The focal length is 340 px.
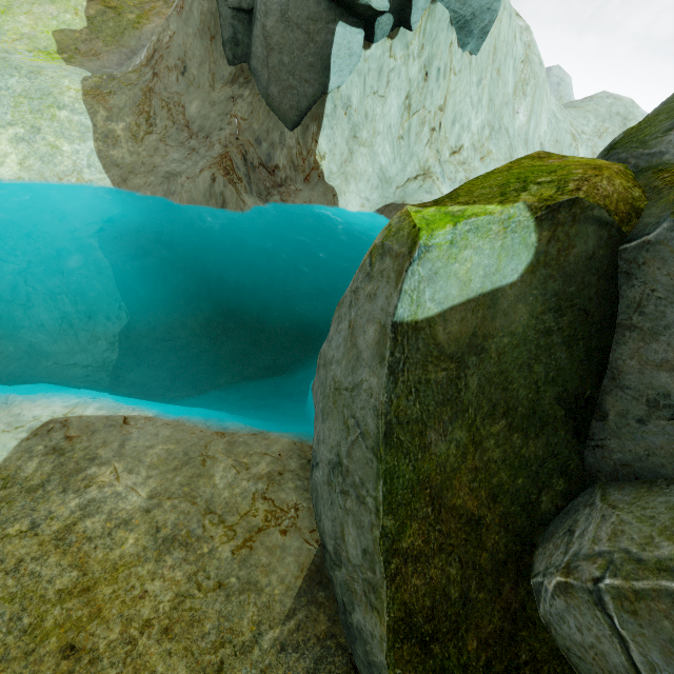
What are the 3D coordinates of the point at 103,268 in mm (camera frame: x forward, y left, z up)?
(14789, 10237, 3027)

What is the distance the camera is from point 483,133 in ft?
66.6

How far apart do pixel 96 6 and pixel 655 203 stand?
32.0 metres

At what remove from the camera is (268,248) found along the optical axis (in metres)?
16.5

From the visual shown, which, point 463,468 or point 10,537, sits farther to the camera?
point 10,537

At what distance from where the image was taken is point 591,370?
12.2 feet

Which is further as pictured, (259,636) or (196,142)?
(196,142)

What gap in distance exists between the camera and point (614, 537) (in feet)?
9.33

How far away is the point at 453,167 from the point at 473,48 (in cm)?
576

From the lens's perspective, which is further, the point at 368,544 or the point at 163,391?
the point at 163,391

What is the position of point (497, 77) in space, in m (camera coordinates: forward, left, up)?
(19.67, -9.37, 15.15)

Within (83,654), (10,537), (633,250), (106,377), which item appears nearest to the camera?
(633,250)

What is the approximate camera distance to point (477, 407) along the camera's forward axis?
4.01 meters

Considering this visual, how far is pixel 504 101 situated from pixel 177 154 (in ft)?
63.5

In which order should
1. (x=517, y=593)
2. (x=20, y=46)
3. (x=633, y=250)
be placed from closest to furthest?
(x=633, y=250) < (x=517, y=593) < (x=20, y=46)

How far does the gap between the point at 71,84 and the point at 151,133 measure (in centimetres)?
423

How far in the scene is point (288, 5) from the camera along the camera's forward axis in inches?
529

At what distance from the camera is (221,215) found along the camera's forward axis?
15.6 metres

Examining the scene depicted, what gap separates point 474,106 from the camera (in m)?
19.4

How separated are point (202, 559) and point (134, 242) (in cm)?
1477

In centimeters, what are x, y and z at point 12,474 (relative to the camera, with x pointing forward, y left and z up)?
(559, 539, -228)

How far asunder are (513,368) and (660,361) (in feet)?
4.15

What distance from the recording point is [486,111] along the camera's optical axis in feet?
65.4
